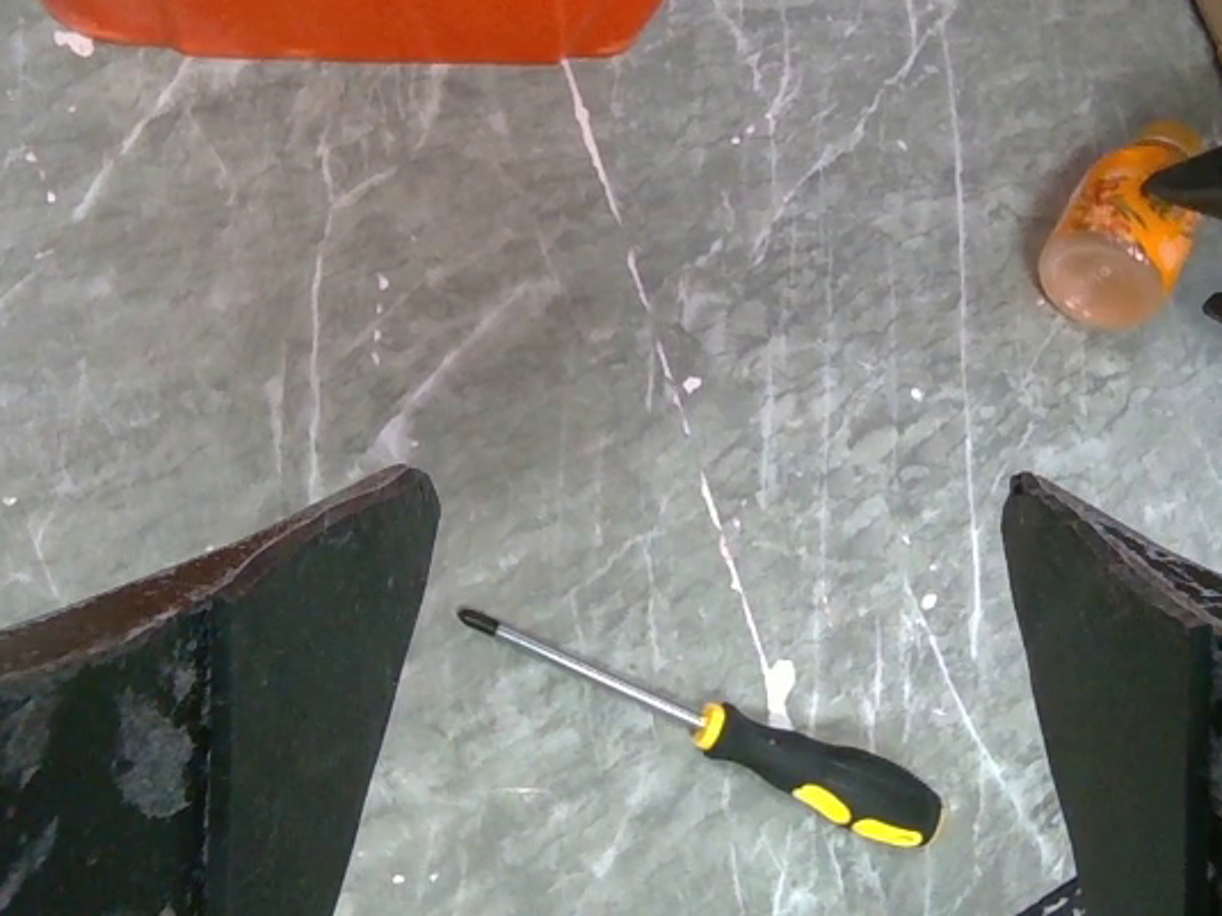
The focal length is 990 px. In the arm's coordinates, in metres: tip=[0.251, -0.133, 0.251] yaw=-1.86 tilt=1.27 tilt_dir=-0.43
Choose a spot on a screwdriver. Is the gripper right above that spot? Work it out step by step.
Screwdriver: at (748, 734)
Spot straight below the gripper: (461, 629)
Gap right in the picture: about 0.106 m
Gap up in the picture: about -0.033 m
Picture right, in the arm's axes = (cos(yaw), sin(yaw)) = (cos(-1.86), sin(-1.86)) = (-0.285, -0.958)
Picture up, in the arm's axes = (-sin(yaw), cos(yaw)) = (0.958, -0.285)
Move = gap right * picture right + gap up * picture up = 0.106 * (-0.285, -0.958) + (-0.033) * (0.958, -0.285) = (-0.062, -0.092) m
Goal = tip + move = (0.251, -0.133) + (-0.062, -0.092) = (0.189, -0.225) m
Length of the move = sqrt((-0.062)^2 + (-0.092)^2) = 0.111 m
Lined up (within 0.02 m)? 0.111 >= 0.02, so no
